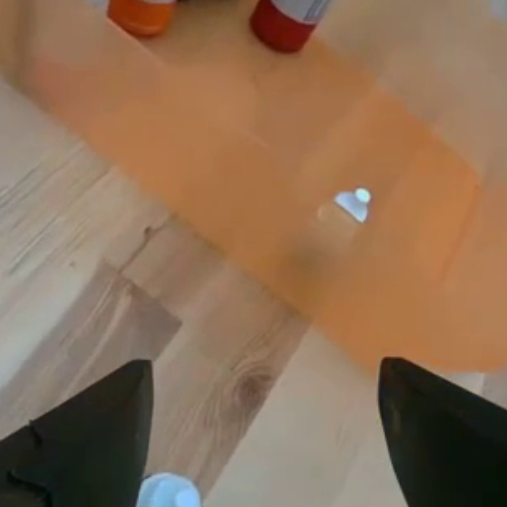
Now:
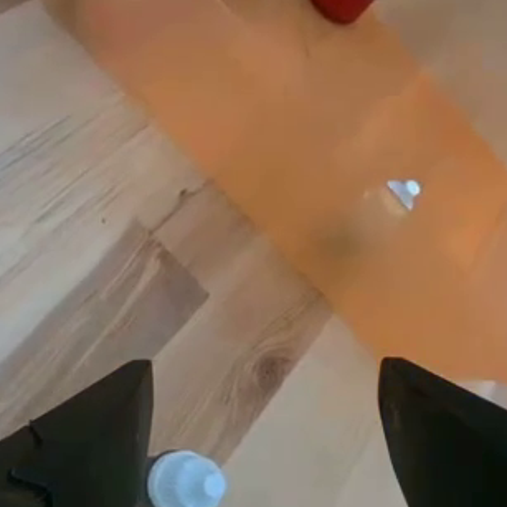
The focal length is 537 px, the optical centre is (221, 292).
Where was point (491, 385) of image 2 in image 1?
[481, 378]
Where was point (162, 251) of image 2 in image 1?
[132, 287]
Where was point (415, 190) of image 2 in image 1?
[366, 198]
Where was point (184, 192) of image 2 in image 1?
[148, 229]
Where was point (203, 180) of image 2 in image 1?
[167, 215]
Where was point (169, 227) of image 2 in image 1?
[137, 263]
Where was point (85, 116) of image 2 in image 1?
[47, 170]
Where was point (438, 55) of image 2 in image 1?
[387, 68]
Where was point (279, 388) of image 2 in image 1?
[263, 405]
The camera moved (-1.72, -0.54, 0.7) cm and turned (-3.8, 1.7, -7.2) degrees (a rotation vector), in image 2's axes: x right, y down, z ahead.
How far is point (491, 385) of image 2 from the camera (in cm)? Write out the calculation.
In image 1: (481, 378)
Lens distortion: small
Corrected for the turn = (481, 378) rotated by (3.8, -1.7, 7.2) degrees = (449, 371)
Shift in x = 449 − 491 = -42 px
Pixels from centre = 449 − 221 = 228 px
Depth = (focal length × move right − pixels from centre × move ahead) ÷ shift = (537 × (-1.72) − 228 × 0.7) ÷ (-42) = (-923.64 − 159.6) ÷ (-42) = -1083.24 ÷ (-42) = 25.8 cm
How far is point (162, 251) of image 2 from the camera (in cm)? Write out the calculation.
In image 1: (132, 287)
Lens distortion: small
Corrected for the turn = (132, 287) rotated by (3.8, -1.7, 7.2) degrees = (119, 239)
Shift in x = 119 − 162 = -43 px
Pixels from centre = 119 − 221 = -102 px
Depth = (focal length × move right − pixels from centre × move ahead) ÷ shift = (537 × (-1.72) − (-102) × 0.7) ÷ (-43) = (-923.64 − (-71.4)) ÷ (-43) = -852.24 ÷ (-43) = 19.8 cm
